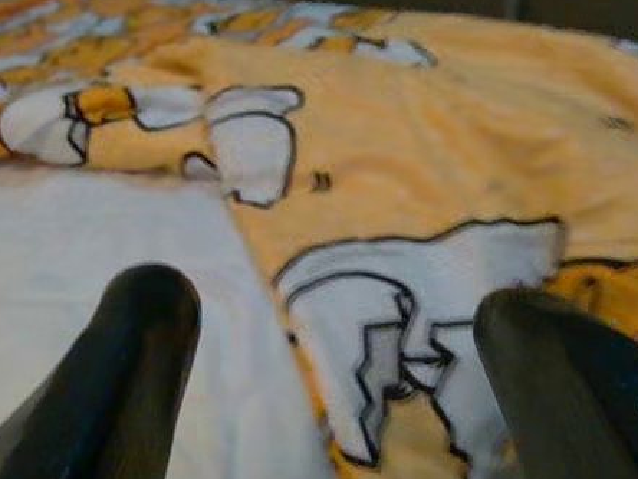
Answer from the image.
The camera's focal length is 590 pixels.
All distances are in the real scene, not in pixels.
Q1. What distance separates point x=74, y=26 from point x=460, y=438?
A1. 99.6cm

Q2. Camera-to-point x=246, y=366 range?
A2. 35.2cm or so.

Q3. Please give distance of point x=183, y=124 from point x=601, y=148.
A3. My estimate is 36.2cm.

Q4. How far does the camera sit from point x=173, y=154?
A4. The camera is 54.1cm from point x=173, y=154.

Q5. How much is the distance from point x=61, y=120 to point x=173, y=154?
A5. It's about 12.8cm.

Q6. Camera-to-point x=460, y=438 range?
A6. Close to 36.4cm.

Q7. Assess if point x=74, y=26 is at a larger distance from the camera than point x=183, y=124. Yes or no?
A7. yes

